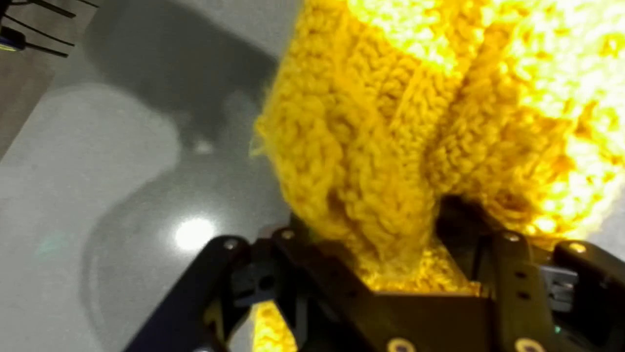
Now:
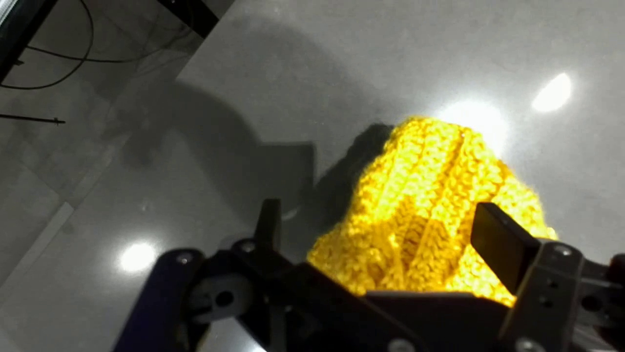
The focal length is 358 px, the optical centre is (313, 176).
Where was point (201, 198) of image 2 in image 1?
[169, 78]
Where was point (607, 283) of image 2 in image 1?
on the gripper
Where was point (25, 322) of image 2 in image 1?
out of view
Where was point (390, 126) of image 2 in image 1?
out of view
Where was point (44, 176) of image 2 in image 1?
hidden
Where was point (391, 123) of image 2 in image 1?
out of view
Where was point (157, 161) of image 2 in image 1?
[125, 34]
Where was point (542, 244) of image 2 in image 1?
on the gripper
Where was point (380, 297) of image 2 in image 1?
on the gripper
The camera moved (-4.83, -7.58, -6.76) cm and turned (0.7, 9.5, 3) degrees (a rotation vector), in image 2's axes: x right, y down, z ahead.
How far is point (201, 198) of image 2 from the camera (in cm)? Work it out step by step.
Same point in image 1: (169, 78)
Lens distortion: small
With the camera's turn undone = (169, 78) rotated by (-0.7, -9.5, -3) degrees = (90, 84)
Shift in y = 84 - 198 = -114 px
Pixels from centre = 84 - 176 = -92 px
Depth = (focal length * move down - pixels from centre * move ahead) / shift = (358 * (-7.58) - (-92) * (-6.76)) / (-114) = (-2713.64 - 621.92) / (-114) = -3335.56 / (-114) = 29.3 cm
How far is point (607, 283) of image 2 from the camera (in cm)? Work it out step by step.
Same point in image 1: it moves with the camera, so can't triangulate
Estimated depth: about 11.0 cm
